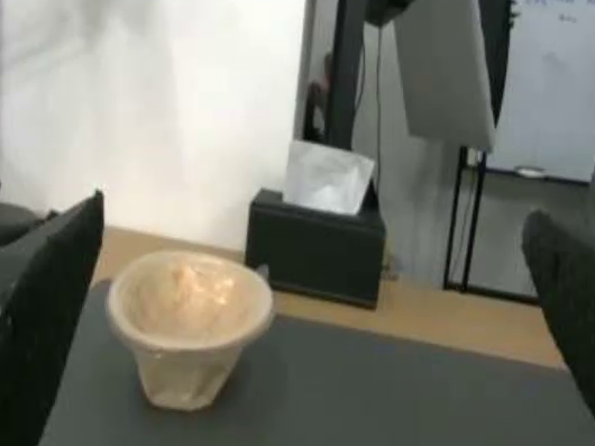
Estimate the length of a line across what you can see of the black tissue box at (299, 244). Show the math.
Actual size ≈ 19.4 cm
Edge pixels: (247, 239), (383, 254)
Apparent size = √((383 - 247)² + (254 - 239)²) = 137 px
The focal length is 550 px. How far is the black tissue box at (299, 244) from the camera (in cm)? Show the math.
Distance = focal length · actual size / apparent size = 550 · 19.4 / 137 = 77.9 cm
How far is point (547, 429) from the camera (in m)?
0.536
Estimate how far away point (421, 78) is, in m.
2.029
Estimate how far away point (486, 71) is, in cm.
175.6
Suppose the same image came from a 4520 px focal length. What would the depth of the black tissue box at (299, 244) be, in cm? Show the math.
Distance = focal length · actual size / apparent size = 4520 · 19.4 / 137 = 640.1 cm
